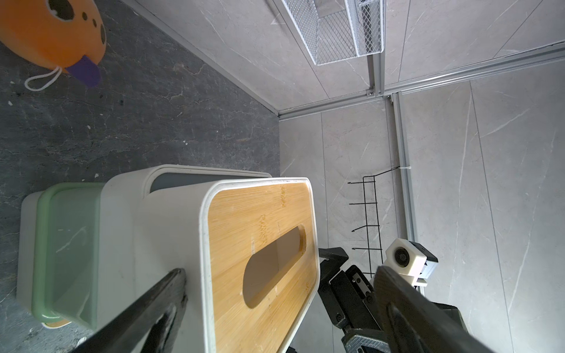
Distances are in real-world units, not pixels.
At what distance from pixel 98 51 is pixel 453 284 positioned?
3.222 ft

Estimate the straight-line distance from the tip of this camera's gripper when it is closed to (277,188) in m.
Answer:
0.086

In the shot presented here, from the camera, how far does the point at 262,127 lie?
754mm

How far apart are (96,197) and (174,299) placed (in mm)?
129

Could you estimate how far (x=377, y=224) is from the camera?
728 millimetres

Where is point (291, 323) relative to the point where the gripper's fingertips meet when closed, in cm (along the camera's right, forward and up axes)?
(0.8, 7.3, -7.2)

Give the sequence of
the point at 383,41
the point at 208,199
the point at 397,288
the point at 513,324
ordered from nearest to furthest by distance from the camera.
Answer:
1. the point at 397,288
2. the point at 208,199
3. the point at 383,41
4. the point at 513,324

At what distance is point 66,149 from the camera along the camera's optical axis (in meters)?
0.275

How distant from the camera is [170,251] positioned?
107 millimetres

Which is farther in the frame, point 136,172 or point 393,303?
point 136,172

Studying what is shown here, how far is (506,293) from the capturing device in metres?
0.565

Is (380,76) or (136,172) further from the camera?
(380,76)

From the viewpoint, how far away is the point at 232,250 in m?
0.115

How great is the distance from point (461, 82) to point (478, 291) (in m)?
0.620

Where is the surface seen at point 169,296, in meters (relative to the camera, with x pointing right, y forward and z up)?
(-0.047, 0.082, -0.049)

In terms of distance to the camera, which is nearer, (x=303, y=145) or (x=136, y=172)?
(x=136, y=172)

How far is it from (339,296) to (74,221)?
296mm

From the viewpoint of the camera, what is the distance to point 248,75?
64.8 cm

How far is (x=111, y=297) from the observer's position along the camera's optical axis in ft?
0.448

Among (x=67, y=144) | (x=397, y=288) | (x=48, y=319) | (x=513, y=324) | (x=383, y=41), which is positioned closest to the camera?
(x=397, y=288)

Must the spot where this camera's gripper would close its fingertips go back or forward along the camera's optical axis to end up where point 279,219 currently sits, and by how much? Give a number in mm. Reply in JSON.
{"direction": "forward", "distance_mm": 75}

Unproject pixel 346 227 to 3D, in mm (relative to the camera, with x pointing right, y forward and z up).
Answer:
(255, 779, -215)

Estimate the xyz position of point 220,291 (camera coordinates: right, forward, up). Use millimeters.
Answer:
(-32, 103, -60)

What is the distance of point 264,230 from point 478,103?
0.845 meters

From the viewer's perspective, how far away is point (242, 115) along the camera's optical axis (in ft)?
2.116

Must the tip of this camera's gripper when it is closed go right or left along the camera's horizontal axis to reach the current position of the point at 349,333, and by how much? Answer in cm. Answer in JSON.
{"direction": "right", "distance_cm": 6.2}

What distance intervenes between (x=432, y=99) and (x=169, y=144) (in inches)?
32.77
